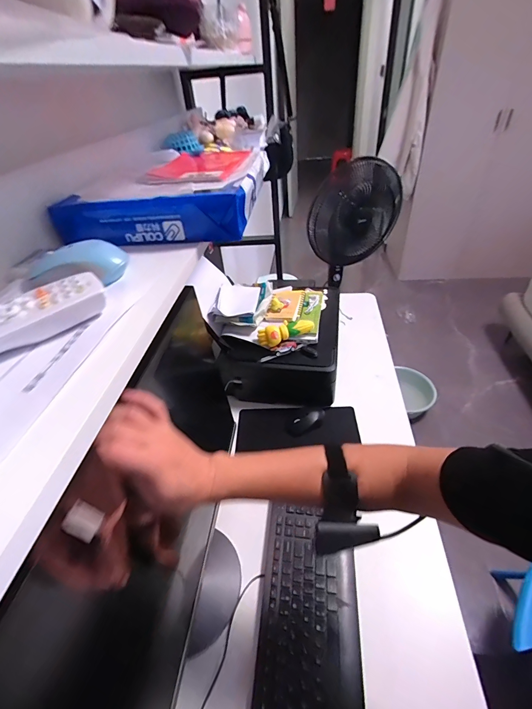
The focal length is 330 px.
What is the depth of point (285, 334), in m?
0.780
